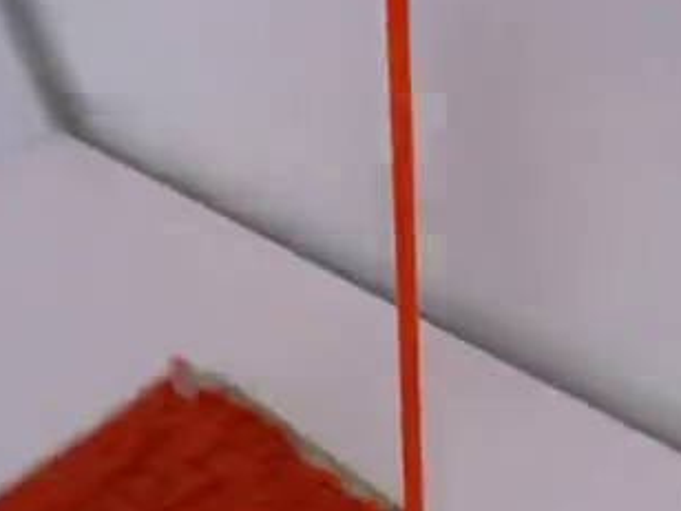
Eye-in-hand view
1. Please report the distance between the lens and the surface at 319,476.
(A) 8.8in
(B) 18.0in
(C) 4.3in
(B) 18.0in
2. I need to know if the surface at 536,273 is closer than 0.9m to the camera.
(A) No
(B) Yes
(B) Yes
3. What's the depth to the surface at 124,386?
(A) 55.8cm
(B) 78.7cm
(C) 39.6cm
(A) 55.8cm
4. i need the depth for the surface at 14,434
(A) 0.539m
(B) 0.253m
(A) 0.539m
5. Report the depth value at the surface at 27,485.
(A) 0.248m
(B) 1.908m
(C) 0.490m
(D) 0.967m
(C) 0.490m
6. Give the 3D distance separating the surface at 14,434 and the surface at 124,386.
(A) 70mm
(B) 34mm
(A) 70mm
